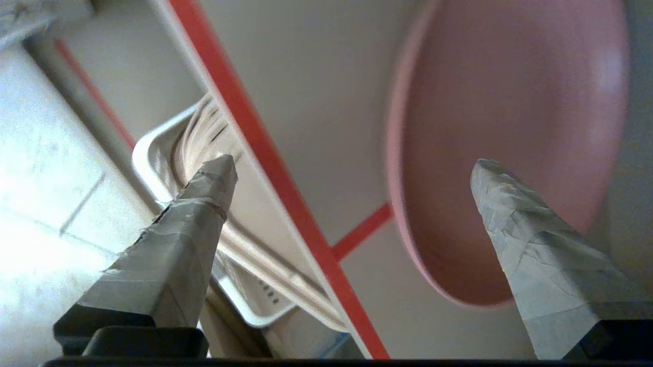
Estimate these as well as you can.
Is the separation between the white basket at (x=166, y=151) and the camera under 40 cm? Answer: Yes.
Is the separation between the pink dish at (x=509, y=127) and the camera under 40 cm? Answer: Yes.
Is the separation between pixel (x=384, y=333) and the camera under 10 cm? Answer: No.
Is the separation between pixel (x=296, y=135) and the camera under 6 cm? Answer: No.
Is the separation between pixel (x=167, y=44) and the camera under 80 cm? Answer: Yes.
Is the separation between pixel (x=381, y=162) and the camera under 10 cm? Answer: No.
